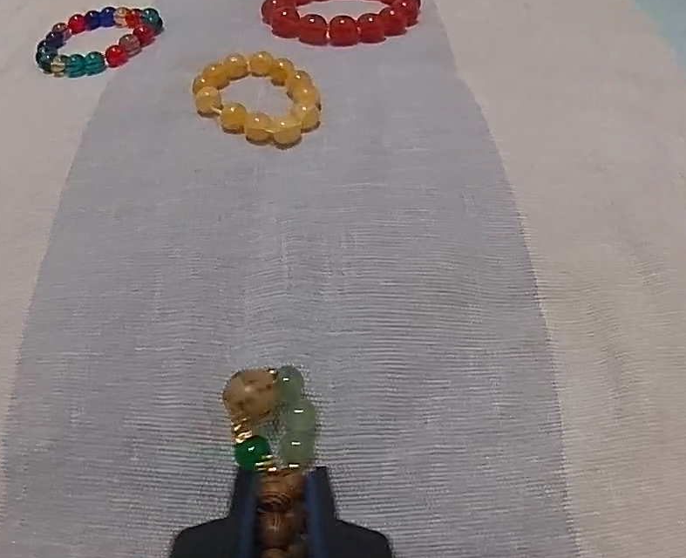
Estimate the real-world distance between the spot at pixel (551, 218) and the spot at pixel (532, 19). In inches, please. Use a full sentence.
Going straight from the spot at pixel (551, 218) to the spot at pixel (532, 19) covers 6 inches.
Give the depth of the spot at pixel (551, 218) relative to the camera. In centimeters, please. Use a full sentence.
Measured from the camera, the spot at pixel (551, 218) is 17 centimeters away.
